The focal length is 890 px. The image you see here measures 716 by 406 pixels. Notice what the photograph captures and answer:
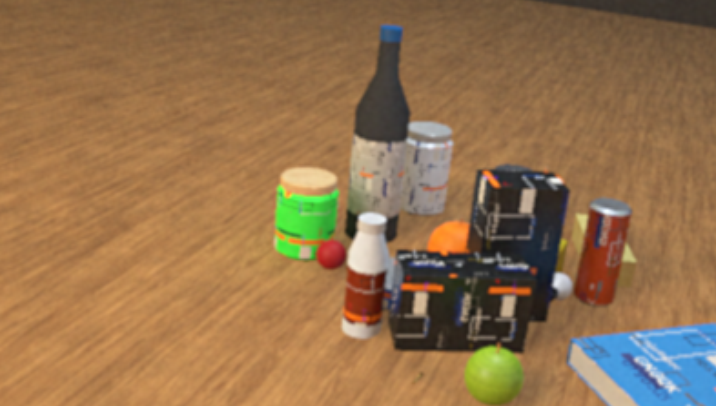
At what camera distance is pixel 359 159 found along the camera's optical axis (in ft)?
4.002

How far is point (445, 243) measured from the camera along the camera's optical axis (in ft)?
3.739

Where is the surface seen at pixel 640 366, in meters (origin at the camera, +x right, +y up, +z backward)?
(0.304, -0.176, -0.939)

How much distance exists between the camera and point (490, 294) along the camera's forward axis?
3.193 ft

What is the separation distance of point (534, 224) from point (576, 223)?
1.031 feet

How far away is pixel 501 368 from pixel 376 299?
17.9 centimetres

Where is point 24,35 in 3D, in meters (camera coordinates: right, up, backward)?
(-0.822, 0.416, -2.255)

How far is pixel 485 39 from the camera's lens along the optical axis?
283.8cm

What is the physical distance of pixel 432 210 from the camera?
1.362m

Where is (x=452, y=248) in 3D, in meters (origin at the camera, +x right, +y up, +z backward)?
(0.123, -0.059, -1.135)

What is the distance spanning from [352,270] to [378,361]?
0.338 feet

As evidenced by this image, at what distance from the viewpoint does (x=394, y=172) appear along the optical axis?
1.223 meters

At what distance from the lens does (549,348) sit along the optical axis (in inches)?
40.23

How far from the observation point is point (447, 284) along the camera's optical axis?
3.165 feet

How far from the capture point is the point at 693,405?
2.879ft
